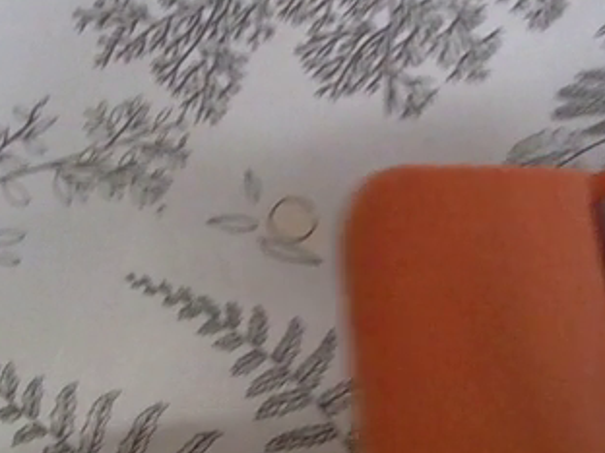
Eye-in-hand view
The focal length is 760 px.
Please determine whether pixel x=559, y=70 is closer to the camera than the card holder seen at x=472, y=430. nope
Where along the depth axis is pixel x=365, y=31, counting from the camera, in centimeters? Approximately 12.5 centimeters.
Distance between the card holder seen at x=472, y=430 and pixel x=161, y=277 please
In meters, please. Roughly 0.056 meters in a straight line.
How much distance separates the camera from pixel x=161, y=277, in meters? Somewhere near 0.124 meters.
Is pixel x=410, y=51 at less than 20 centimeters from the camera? yep
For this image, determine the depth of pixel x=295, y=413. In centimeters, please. Looks like 12.1 centimeters.
